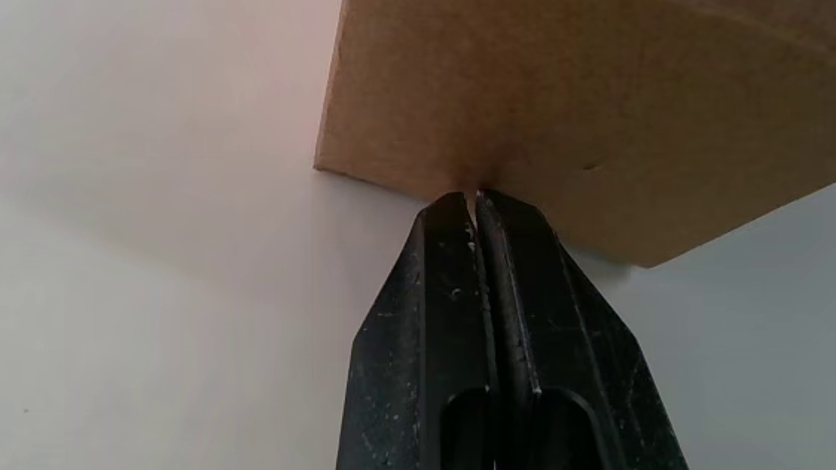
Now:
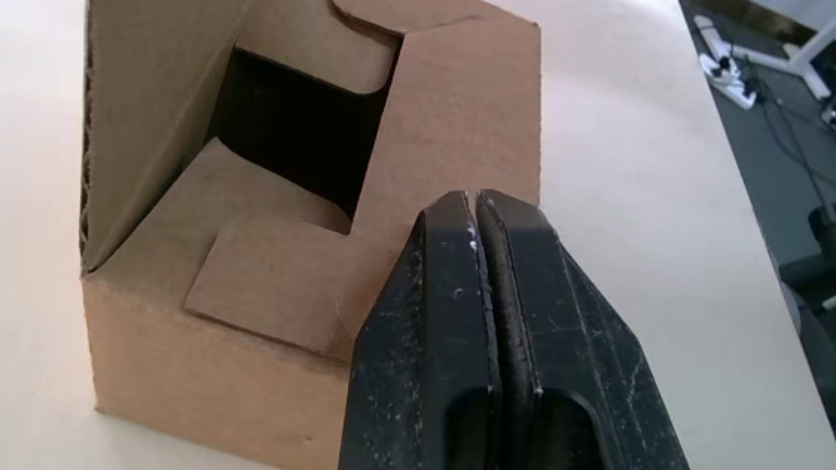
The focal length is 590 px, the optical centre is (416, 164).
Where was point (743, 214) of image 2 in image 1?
out of view
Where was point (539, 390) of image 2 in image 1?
on the gripper
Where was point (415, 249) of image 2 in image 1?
on the gripper
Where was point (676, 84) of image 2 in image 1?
out of view
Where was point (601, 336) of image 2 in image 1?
on the gripper
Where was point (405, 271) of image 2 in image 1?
on the gripper
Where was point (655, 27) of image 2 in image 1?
out of view
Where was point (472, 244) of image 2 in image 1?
on the gripper
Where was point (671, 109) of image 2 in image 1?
out of view
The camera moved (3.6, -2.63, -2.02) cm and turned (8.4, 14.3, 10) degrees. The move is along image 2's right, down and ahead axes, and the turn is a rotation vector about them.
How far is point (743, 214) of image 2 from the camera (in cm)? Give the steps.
Same point in image 1: out of view, so can't triangulate
Depth ≈ 24.3 cm
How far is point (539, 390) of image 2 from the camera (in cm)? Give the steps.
Same point in image 1: it moves with the camera, so can't triangulate
Depth ≈ 5.7 cm
